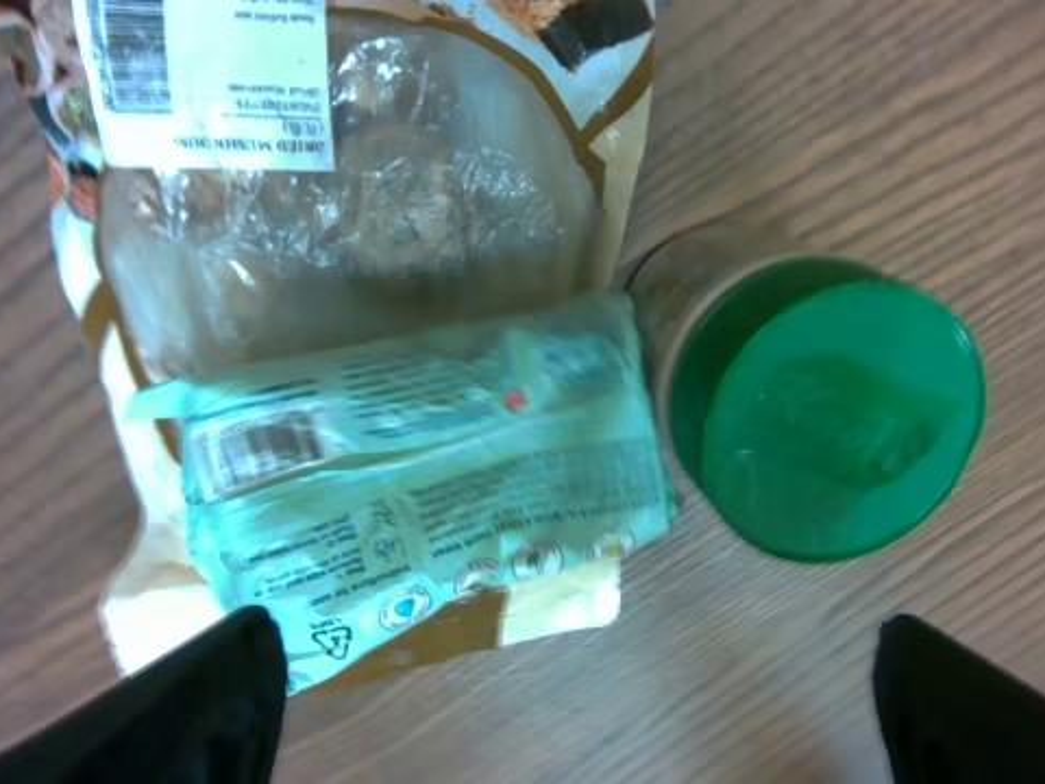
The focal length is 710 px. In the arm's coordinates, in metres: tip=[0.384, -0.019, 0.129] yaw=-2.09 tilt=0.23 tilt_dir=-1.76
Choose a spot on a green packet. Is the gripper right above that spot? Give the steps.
Green packet: pixel (425, 467)
Spot straight below the gripper: (524, 419)
Gap right in the picture ≈ -0.024 m
Gap up in the picture ≈ -0.008 m
Picture right, in the arm's axes = (cos(yaw), sin(yaw)) = (cos(-2.09), sin(-2.09)) = (-0.496, -0.868)
Picture up, in the arm's axes = (-sin(yaw), cos(yaw)) = (0.868, -0.496)
Move = gap right × picture right + gap up × picture up = -0.024 × (-0.496, -0.868) + (-0.008) × (0.868, -0.496) = (0.005, 0.025) m
Target = tip + move = (0.384, -0.019) + (0.005, 0.025) = (0.389, 0.006) m
Length of the move = √(0.005² + 0.025²) = 0.025 m
Lined up (within 0.02 m)? 0.025 ≥ 0.02, so no
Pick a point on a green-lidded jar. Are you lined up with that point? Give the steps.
Green-lidded jar: pixel (817, 371)
Spot straight below the gripper: (524, 419)
Gap right in the picture ≈ 0.056 m
Gap up in the picture ≈ 0.018 m
Picture right, in the arm's axes = (cos(yaw), sin(yaw)) = (cos(-2.09), sin(-2.09)) = (-0.496, -0.868)
Picture up, in the arm's axes = (-sin(yaw), cos(yaw)) = (0.868, -0.496)
Move = gap right × picture right + gap up × picture up = 0.056 × (-0.496, -0.868) + 0.018 × (0.868, -0.496) = (-0.012, -0.058) m
Target = tip + move = (0.384, -0.019) + (-0.012, -0.058) = (0.372, -0.077) m
Length of the move = √((-0.012)² + (-0.058)²) = 0.059 m
Lined up (within 0.02 m)? 0.059 ≥ 0.02, so no
